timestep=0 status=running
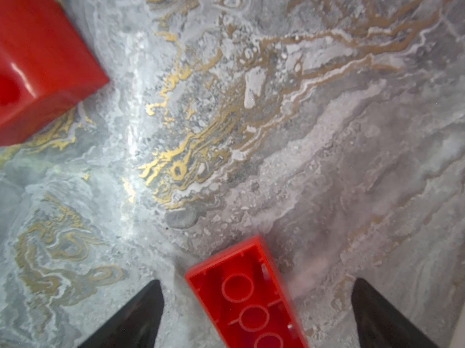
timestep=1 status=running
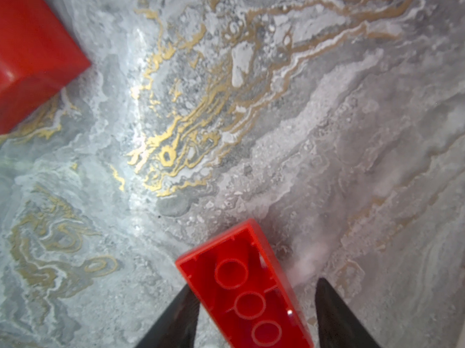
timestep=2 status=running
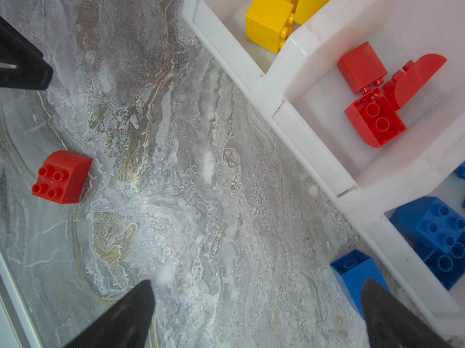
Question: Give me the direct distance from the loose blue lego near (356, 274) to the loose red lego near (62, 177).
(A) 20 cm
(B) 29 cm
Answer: (B) 29 cm

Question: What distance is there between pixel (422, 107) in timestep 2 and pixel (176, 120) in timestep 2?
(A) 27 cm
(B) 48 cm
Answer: (A) 27 cm

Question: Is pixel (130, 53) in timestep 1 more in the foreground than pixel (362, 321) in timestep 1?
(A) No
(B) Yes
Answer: (B) Yes

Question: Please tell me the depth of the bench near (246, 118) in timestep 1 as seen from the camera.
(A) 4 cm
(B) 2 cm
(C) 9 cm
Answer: (C) 9 cm

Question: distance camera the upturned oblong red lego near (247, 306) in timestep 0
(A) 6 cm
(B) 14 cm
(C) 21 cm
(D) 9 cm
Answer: (D) 9 cm

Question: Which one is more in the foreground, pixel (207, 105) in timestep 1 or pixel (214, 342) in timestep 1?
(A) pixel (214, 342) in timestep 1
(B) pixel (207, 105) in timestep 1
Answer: (B) pixel (207, 105) in timestep 1

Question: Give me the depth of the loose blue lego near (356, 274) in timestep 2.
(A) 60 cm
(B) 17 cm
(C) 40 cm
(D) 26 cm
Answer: (B) 17 cm

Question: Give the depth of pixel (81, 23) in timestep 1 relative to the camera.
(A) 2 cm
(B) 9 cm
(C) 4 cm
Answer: (B) 9 cm

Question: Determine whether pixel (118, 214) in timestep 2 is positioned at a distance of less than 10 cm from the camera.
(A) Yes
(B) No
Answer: (B) No

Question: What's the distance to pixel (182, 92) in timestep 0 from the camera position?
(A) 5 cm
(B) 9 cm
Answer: (B) 9 cm

